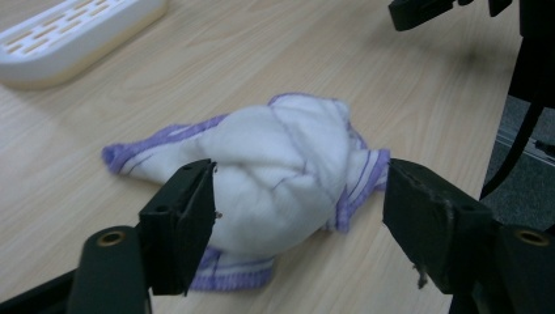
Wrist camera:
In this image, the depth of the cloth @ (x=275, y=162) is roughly 12.8 centimetres.
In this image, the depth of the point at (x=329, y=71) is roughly 25.1 centimetres.
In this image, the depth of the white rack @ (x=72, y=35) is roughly 21.0 centimetres.
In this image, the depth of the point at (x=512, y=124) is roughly 110.8 centimetres.
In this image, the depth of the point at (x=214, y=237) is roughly 13.9 centimetres.
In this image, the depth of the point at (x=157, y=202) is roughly 7.1 centimetres.
